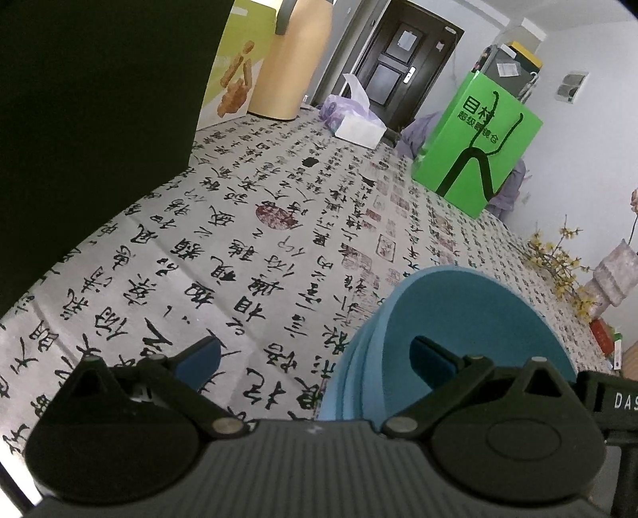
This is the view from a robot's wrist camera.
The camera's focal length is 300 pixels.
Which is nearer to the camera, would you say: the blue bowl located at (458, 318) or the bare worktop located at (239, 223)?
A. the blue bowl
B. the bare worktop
A.
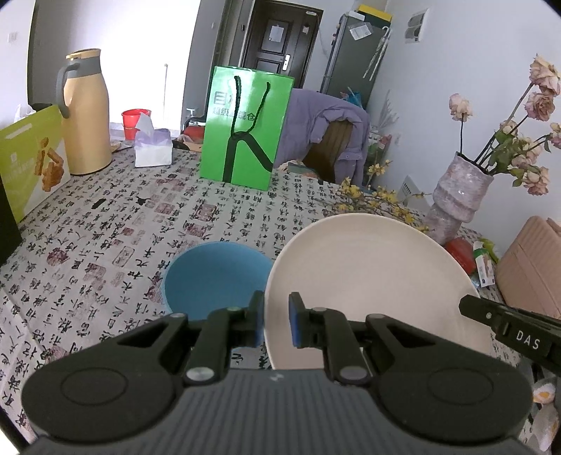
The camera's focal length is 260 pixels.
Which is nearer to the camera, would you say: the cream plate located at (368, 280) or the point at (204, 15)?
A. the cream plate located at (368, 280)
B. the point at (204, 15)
A.
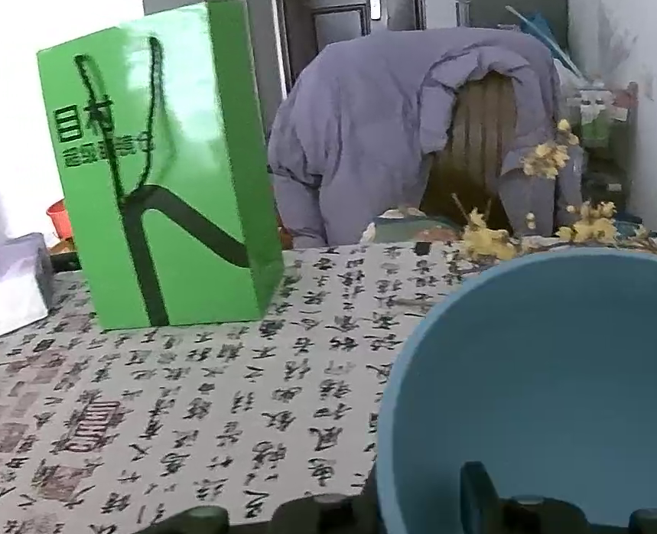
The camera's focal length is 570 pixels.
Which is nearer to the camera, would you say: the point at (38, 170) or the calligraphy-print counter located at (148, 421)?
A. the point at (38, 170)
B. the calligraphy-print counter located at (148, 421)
B.
